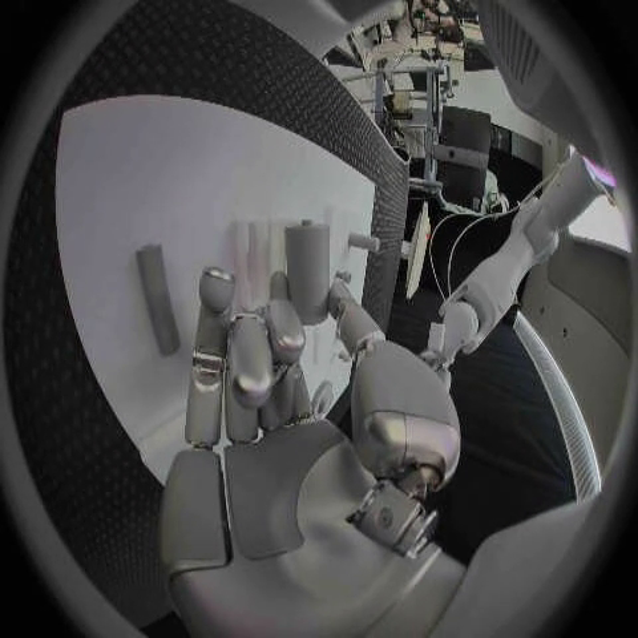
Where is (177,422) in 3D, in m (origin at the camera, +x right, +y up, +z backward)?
(-0.110, -0.067, -0.108)

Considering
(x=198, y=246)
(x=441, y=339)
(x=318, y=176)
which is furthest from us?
(x=441, y=339)

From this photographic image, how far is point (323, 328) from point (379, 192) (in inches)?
10.41

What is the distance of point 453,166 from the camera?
75.7cm

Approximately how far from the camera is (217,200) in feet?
0.323

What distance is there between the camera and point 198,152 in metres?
0.078

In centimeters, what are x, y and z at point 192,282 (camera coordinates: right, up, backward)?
(-8.1, 1.9, -10.0)

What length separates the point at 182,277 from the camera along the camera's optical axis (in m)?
0.094

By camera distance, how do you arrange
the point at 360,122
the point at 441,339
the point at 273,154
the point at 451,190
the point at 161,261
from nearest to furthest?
the point at 161,261
the point at 273,154
the point at 360,122
the point at 441,339
the point at 451,190

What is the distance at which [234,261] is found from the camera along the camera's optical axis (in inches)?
4.81

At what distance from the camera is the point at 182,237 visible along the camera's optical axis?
0.287 feet

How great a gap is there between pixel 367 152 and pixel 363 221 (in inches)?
3.97

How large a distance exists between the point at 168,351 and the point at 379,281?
1.568 ft

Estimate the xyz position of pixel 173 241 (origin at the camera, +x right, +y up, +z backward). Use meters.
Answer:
(-0.085, 0.037, -0.084)

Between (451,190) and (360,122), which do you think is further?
(451,190)

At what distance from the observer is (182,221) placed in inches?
3.34

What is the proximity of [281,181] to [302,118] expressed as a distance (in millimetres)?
63

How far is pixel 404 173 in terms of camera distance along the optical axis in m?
0.459

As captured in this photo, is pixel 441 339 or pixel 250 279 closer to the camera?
pixel 250 279

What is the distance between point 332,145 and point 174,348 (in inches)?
9.03

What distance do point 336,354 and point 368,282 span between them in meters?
0.157

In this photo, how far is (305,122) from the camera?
13.5 cm

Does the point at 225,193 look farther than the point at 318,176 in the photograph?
No
